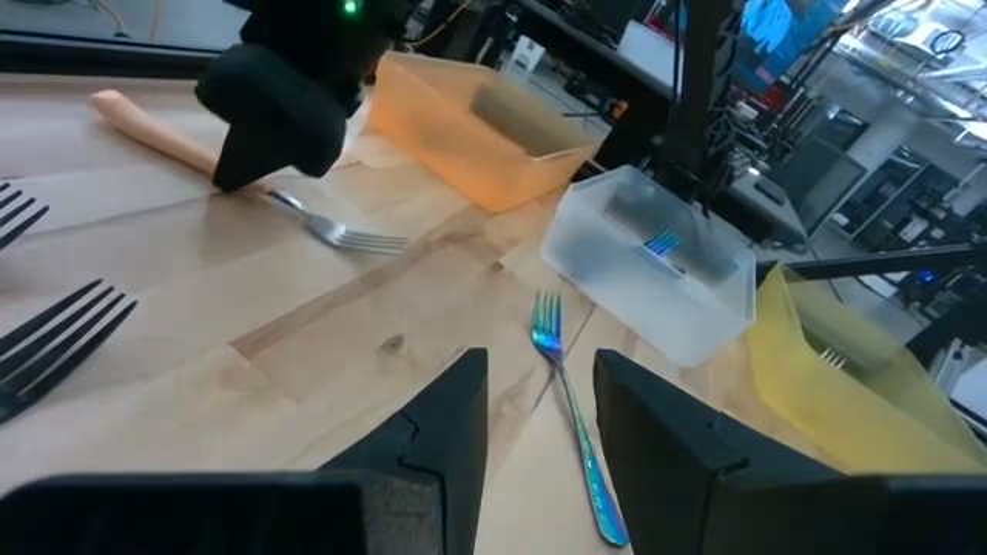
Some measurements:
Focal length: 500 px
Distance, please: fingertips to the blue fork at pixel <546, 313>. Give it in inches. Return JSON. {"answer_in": 10.6}
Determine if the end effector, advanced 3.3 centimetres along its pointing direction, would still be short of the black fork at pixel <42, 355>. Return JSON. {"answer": true}
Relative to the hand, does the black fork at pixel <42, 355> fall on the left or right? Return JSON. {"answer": "left"}
